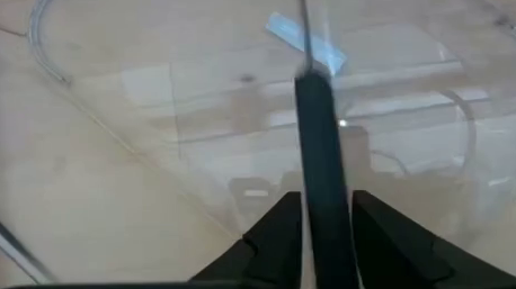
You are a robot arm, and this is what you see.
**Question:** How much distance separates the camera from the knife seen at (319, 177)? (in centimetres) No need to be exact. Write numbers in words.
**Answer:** Twelve centimetres.

